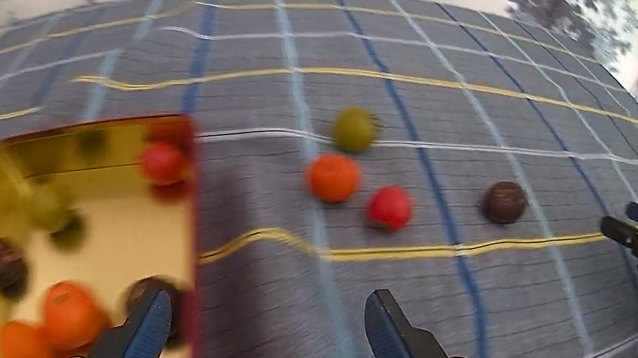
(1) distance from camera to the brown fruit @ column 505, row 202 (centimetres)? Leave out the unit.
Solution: 23.7
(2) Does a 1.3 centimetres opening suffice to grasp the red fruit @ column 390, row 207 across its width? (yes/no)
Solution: No
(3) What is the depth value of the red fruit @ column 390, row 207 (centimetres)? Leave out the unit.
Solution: 23.0
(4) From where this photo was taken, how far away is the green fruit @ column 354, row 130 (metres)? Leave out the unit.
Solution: 0.276
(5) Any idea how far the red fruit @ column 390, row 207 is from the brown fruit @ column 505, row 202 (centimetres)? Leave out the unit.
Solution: 10.4
